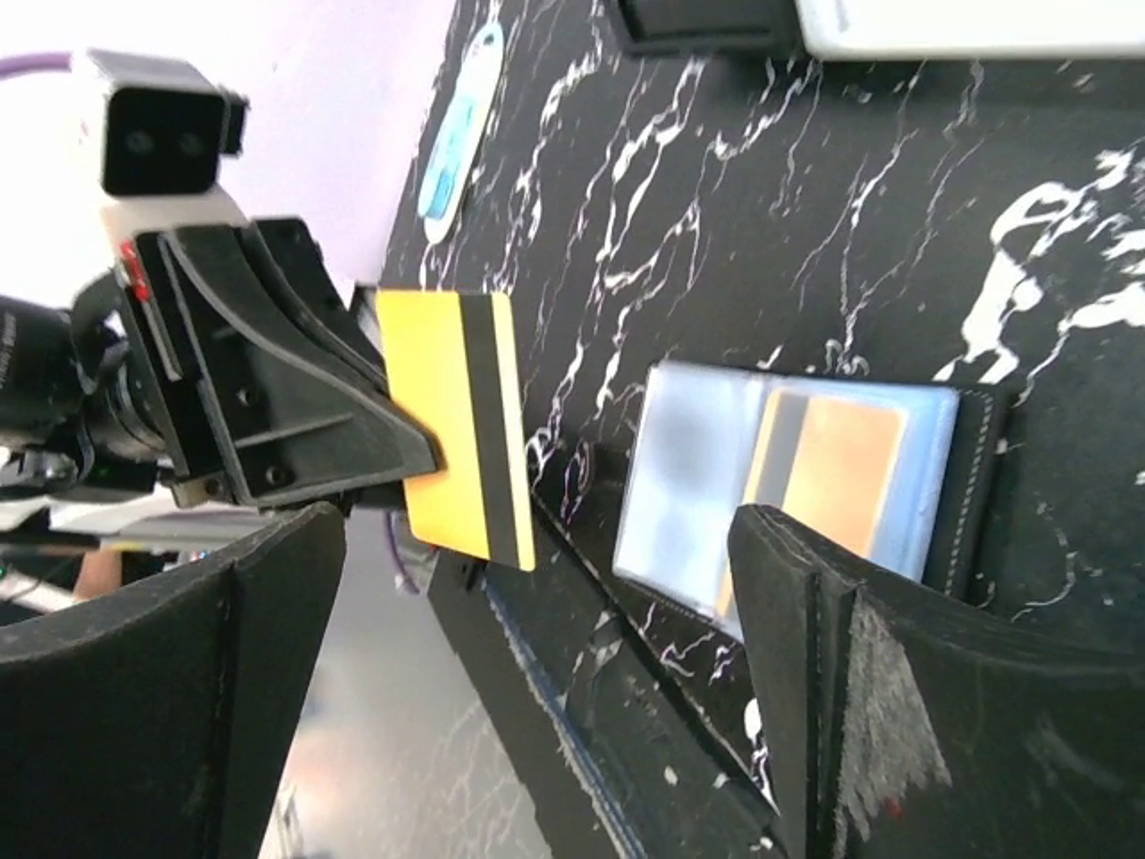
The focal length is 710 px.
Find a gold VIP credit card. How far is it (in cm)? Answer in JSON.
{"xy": [448, 340], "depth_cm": 20.5}
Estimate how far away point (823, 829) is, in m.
0.095
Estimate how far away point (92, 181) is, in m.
0.237
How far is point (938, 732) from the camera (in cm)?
6.6
